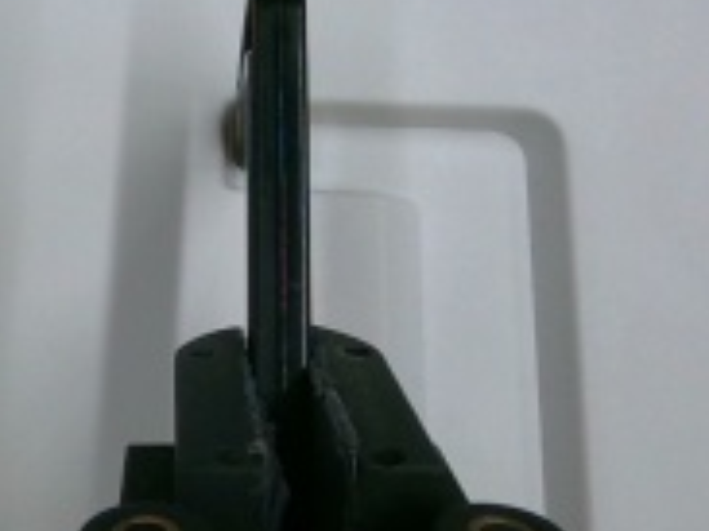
Query: between pixel [187, 486] and pixel [300, 424] which is further from camera
Result: Pixel [300, 424] lies farther out.
Query: i need the depth for pixel [362, 428]
Result: Its depth is about 9.0 centimeters.
Query: Which is closer: pixel [315, 389], pixel [393, 467]?
Result: Pixel [393, 467] is closer to the camera.
Query: how far is it pixel [362, 428] to pixel [187, 486]
Result: Roughly 2.0 centimeters.
Query: Give me the depth of pixel [342, 470].
Result: The camera is 8.4 centimeters from pixel [342, 470].
Query: What distance is pixel [211, 381] from the camera at?
Result: That's 10.2 centimeters.
Query: For the log: distance between pixel [315, 389] and pixel [211, 381]?
Result: Just about 1.3 centimeters.
Query: If you stretched a string from pixel [300, 424] straight to pixel [342, 470], how long would it be?
Result: Roughly 2.6 centimeters in a straight line.
